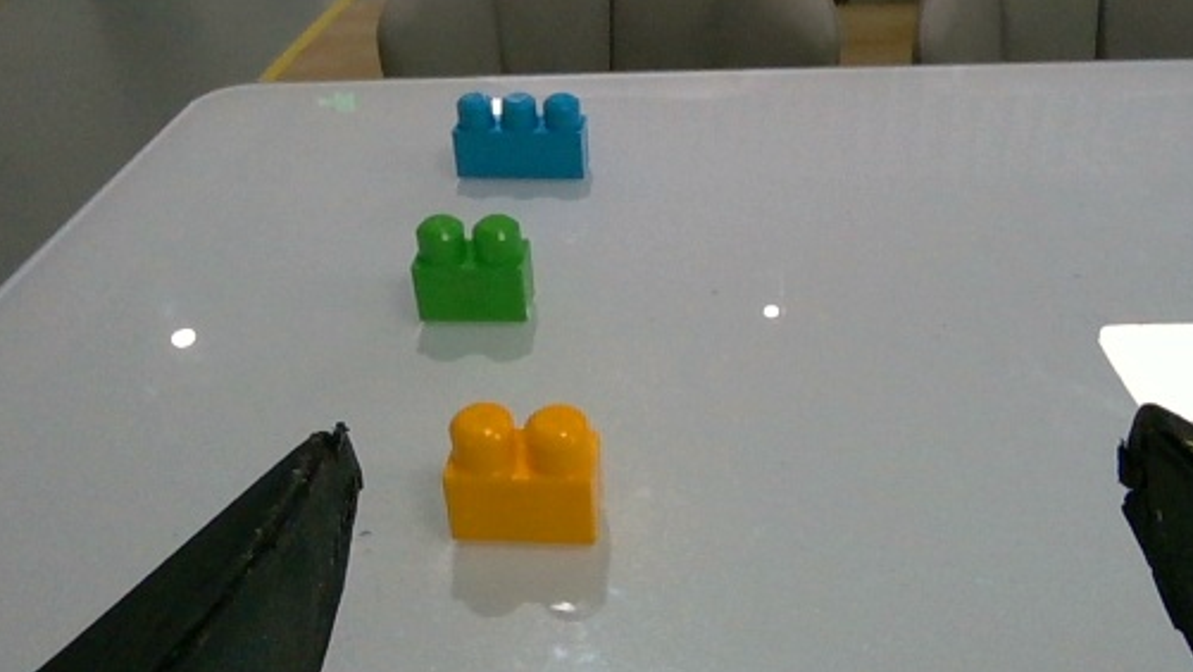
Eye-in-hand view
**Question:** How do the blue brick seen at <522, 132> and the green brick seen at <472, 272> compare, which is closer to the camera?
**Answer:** the green brick

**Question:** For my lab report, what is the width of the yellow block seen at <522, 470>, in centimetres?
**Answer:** around 6.5 centimetres

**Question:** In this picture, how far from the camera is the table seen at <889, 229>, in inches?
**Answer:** around 25.1 inches

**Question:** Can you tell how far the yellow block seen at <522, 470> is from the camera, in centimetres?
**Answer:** around 39.5 centimetres

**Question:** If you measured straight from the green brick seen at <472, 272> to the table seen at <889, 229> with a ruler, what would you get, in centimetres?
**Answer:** around 28.3 centimetres

